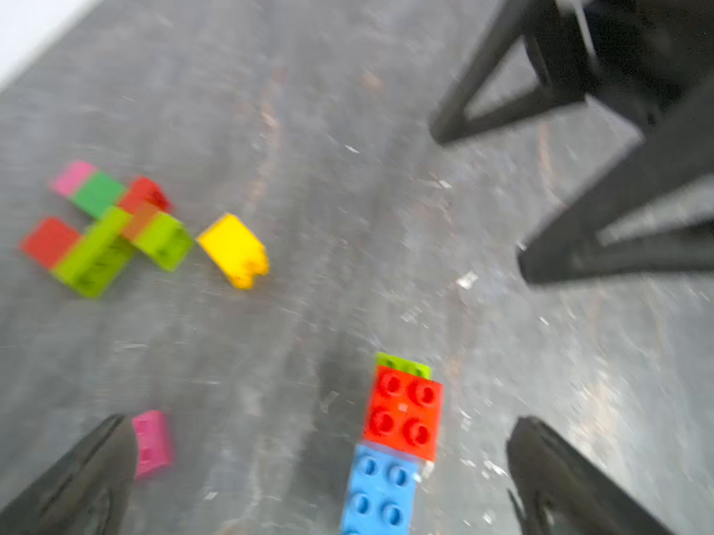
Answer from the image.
how to center the jaws on the long blue brick seen at (377, 511)? left or right, up or down, how much
Measure in cm. No need to be exact.
right: 3; down: 13

Would the gripper still be short of the long blue brick seen at (377, 511) after advancing 8 cm in the direction it points?
Nope

